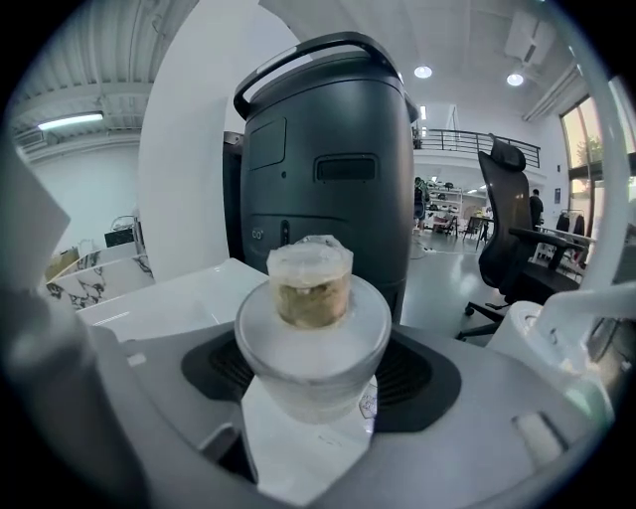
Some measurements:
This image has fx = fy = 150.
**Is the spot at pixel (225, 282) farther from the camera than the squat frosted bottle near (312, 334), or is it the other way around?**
the spot at pixel (225, 282)

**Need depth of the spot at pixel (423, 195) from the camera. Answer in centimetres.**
368.1 cm

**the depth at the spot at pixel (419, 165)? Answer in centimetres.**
387.0 cm

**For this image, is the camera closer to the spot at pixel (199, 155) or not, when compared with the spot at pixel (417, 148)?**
yep

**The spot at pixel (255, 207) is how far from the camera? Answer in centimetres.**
41.4 cm

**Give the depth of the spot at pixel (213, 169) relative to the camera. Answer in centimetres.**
36.2 cm

